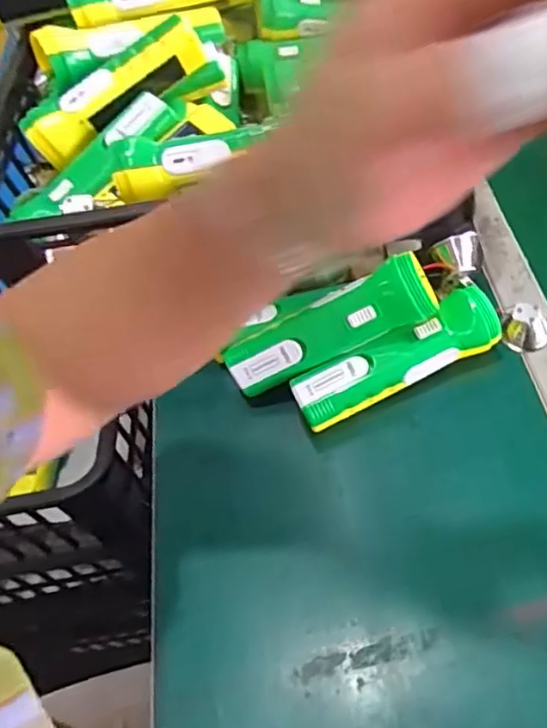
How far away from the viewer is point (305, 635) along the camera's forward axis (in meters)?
0.395

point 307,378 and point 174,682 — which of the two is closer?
point 174,682

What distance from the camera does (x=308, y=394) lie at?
1.491ft

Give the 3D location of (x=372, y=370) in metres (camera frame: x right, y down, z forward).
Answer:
(0.081, 0.006, 0.452)

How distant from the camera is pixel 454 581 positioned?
383mm

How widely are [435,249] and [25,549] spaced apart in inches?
21.07

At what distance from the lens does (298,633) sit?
39.6 cm

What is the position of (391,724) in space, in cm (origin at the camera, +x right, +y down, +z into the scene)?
(7.5, 21.4, 35.5)

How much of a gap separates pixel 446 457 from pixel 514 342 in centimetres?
12.1

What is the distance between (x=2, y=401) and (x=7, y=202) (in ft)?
1.103

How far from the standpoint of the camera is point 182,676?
0.396m

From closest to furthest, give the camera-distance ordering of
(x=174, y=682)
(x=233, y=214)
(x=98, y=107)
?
(x=233, y=214)
(x=174, y=682)
(x=98, y=107)

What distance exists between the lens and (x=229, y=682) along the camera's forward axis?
15.33 inches

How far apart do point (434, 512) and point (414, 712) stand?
12.1 cm

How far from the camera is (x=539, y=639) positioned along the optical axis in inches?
13.58

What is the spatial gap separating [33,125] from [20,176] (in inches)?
1.92

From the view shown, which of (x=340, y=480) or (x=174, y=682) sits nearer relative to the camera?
(x=174, y=682)

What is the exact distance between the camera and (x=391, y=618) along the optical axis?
0.385 metres

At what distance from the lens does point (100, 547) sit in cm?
71.8

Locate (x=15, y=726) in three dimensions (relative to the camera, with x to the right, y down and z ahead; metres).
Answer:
(-0.097, 0.147, 0.276)

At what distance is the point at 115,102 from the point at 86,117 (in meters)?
0.027

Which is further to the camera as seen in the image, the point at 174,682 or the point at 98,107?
the point at 98,107

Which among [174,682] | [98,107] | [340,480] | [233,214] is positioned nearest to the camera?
[233,214]
